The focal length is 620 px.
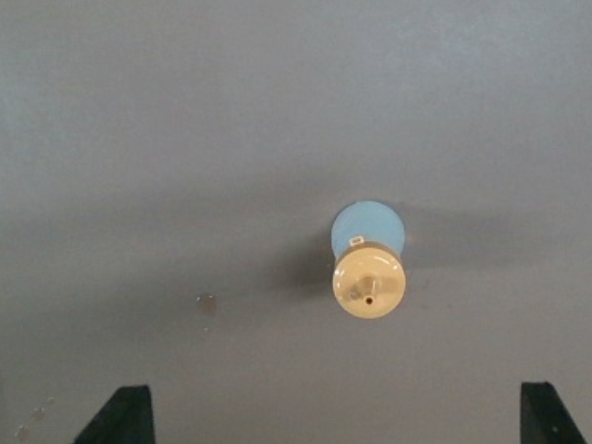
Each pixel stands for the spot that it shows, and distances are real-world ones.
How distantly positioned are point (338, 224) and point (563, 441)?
47.7 centimetres

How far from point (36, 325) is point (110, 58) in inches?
10.78

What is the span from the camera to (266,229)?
2.024ft

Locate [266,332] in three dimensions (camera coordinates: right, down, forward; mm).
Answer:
(-27, 108, 637)

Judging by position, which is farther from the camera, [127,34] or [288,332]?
[288,332]

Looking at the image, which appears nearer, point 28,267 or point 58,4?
point 58,4

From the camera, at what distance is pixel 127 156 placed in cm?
61.8

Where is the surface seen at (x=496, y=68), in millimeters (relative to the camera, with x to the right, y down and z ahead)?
(188, -144, 559)

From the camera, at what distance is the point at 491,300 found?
0.605 metres

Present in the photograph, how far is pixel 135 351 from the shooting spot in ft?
2.153

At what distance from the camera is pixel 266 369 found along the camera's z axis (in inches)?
25.39

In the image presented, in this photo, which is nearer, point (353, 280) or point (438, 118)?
point (353, 280)

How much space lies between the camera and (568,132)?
56.3cm

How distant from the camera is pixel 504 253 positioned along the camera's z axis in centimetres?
59.4

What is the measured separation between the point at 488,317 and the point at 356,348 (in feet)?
0.441

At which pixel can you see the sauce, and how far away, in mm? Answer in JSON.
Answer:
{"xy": [369, 269], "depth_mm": 448}

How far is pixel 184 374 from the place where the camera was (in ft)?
2.149

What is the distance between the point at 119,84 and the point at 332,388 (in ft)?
1.185
